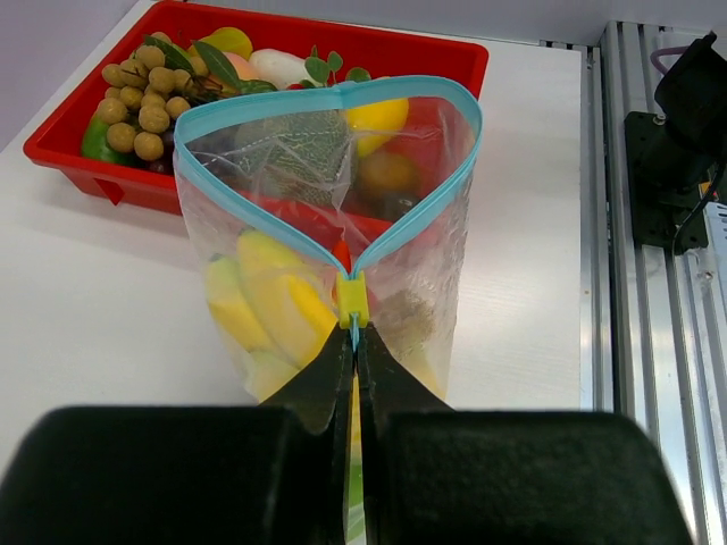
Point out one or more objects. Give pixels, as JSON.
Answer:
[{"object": "zipper", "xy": [284, 100]}, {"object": "zip-top bag", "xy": [420, 227]}]

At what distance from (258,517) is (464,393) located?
37.8 centimetres

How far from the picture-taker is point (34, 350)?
1.361 ft

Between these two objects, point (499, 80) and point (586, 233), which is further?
point (499, 80)

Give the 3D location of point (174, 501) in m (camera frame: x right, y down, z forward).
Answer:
(-0.013, 0.015, 0.029)

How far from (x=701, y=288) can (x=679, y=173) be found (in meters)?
0.122

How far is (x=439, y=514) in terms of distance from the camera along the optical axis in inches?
1.13

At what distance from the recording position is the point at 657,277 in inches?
17.30

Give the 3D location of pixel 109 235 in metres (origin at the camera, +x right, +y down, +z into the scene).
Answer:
(-0.280, -0.045, 0.481)

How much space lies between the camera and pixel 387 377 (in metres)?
0.095

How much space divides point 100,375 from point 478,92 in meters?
0.468

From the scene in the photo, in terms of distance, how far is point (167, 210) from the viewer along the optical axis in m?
0.486

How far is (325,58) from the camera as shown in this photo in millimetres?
553

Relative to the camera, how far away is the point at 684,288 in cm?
43.2

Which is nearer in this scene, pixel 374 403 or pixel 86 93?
pixel 374 403

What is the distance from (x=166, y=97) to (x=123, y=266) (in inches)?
7.21

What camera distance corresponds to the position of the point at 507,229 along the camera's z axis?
1.548 ft

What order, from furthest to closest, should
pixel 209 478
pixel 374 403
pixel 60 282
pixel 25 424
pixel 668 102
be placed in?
pixel 60 282 → pixel 668 102 → pixel 25 424 → pixel 374 403 → pixel 209 478
